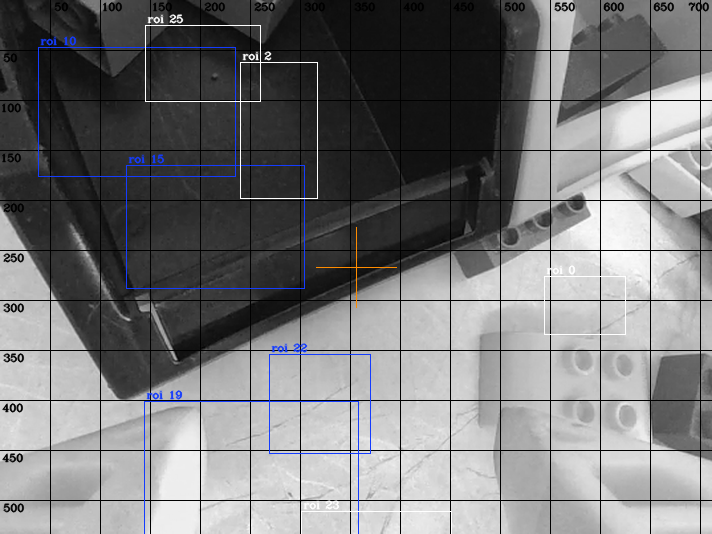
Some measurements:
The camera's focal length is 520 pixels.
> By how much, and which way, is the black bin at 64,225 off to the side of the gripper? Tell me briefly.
Estimate: 0.050 meters to the left.
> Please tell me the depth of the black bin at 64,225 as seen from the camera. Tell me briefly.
Roughly 0.090 meters.
